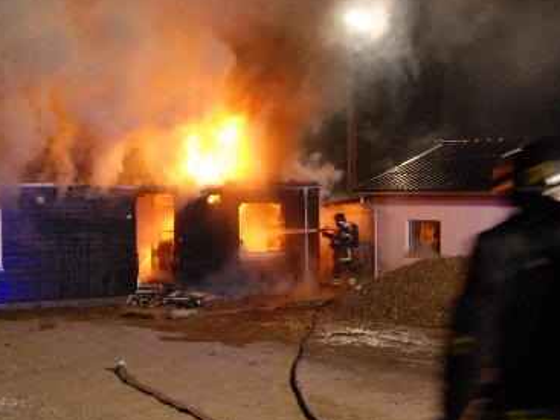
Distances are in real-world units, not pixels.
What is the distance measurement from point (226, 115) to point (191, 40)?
95.4 inches

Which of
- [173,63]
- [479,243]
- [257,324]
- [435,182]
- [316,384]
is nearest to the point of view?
[479,243]

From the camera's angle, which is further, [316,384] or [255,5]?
[255,5]

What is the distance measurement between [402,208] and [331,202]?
3050 mm

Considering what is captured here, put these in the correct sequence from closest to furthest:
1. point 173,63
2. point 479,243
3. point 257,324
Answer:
1. point 479,243
2. point 257,324
3. point 173,63

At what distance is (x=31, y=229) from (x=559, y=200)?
596 inches

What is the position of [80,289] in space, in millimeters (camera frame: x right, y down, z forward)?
(-4758, 1882, 17394)

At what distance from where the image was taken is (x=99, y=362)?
1093cm

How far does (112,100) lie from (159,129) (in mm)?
1658

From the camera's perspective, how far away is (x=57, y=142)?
17002mm

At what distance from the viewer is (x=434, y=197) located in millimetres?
21464

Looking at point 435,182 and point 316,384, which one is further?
point 435,182

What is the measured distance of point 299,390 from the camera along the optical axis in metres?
8.84

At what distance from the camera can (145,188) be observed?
18304mm

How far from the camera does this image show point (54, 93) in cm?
1657

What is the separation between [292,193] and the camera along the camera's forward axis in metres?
20.2

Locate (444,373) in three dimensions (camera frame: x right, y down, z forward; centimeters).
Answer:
(69, 69, 320)

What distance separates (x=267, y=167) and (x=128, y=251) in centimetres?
575

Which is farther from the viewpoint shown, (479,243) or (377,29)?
(377,29)

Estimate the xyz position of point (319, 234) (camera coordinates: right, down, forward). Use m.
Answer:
(1.10, 0.67, 20.77)

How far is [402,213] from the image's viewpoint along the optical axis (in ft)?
73.2

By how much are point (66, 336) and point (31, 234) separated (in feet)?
13.7

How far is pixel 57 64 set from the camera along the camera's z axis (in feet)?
52.3
